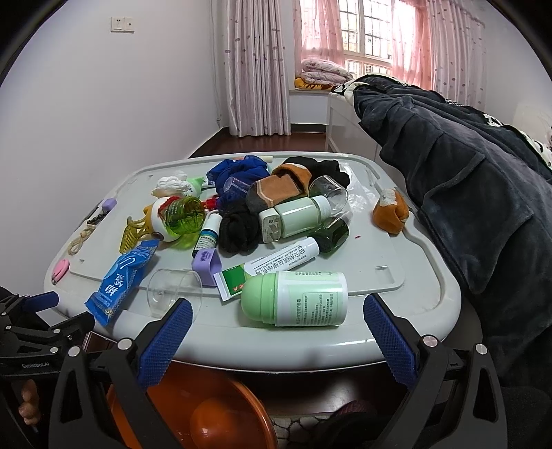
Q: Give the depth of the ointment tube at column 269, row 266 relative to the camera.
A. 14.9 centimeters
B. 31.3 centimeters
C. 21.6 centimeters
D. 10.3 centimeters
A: C. 21.6 centimeters
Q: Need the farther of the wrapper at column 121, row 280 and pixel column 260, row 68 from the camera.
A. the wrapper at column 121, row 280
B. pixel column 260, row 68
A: B. pixel column 260, row 68
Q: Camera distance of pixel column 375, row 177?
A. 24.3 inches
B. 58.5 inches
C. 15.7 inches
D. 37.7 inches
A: C. 15.7 inches
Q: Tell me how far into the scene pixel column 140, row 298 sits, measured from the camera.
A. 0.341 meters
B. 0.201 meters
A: B. 0.201 meters
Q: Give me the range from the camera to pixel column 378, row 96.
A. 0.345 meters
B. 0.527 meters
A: B. 0.527 meters
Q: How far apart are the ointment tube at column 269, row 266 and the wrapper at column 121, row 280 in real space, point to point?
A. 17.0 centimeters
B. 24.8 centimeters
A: A. 17.0 centimeters
